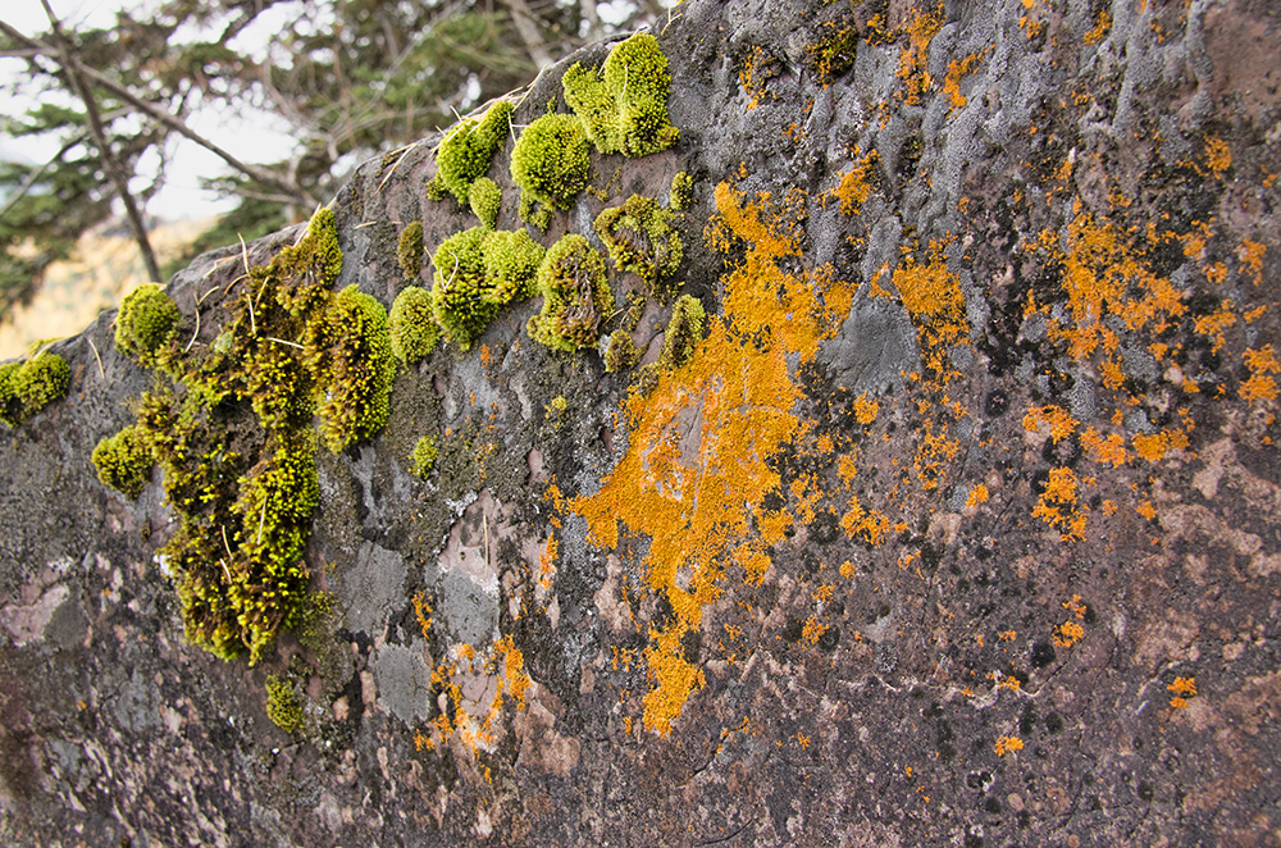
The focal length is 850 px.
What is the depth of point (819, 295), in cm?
27.1
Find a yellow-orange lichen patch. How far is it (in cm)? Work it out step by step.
Pixel: (716, 441)
Edges: (647, 725), (785, 203)
Apparent size = sqrt((785 - 647)^2 + (725 - 203)^2) = 540 px
Physical size: about 18.0 cm
Depth = focal length * physical size / apparent size = 850 * 18.0 / 540 = 28.3 cm
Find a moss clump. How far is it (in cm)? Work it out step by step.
Pixel: (354, 369)
Edges: (349, 446), (358, 290)
Apparent size = sqrt((358 - 349)^2 + (446 - 290)^2) = 156 px
Physical size: about 6.3 cm
Depth = focal length * physical size / apparent size = 850 * 6.3 / 156 = 34.3 cm
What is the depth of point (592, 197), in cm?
30.8
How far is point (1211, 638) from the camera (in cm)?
22.1
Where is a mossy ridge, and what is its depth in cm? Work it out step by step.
Pixel: (269, 443)
Edges: (204, 647), (327, 209)
Apparent size = sqrt((327 - 204)^2 + (647 - 209)^2) = 455 px
Physical size: about 19.1 cm
Depth = focal length * physical size / apparent size = 850 * 19.1 / 455 = 35.7 cm
